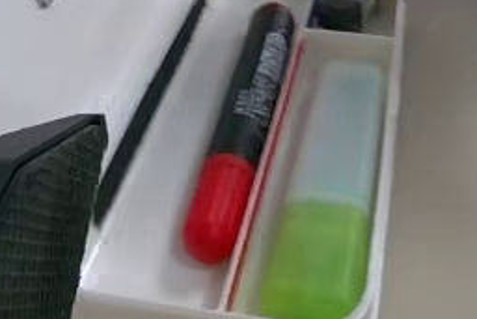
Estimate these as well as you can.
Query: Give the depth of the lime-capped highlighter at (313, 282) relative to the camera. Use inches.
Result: 7.0 inches.
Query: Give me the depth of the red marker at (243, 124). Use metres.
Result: 0.221 metres.
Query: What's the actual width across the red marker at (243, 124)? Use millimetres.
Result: 15 millimetres.
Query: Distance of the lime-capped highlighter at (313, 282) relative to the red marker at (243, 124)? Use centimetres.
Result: 6.1 centimetres.
